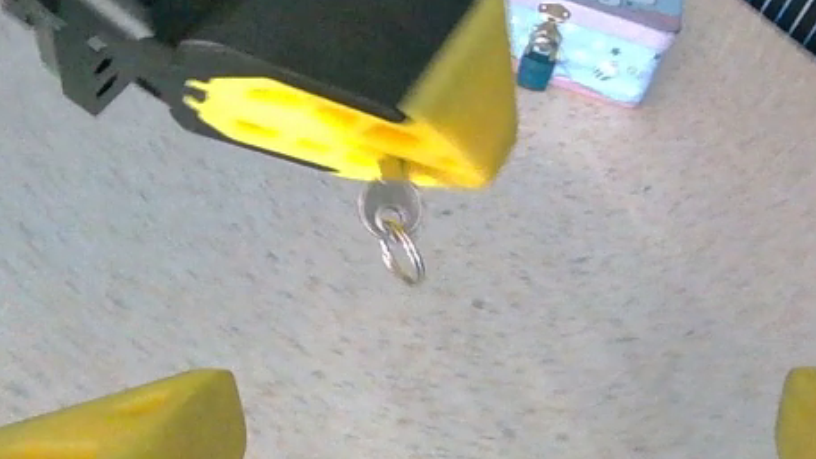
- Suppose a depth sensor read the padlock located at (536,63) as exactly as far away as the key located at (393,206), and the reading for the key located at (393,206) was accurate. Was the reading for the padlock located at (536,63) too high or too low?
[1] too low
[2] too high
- 1
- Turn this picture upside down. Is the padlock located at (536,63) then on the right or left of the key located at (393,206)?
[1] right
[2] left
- 2
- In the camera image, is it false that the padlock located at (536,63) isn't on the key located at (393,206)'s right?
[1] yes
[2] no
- 1
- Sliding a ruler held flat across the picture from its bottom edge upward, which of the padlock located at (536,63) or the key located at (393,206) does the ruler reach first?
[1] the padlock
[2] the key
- 2
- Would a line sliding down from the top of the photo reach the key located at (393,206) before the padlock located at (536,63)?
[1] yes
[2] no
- 2
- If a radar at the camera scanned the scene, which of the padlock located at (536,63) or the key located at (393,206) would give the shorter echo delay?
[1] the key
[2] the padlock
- 1
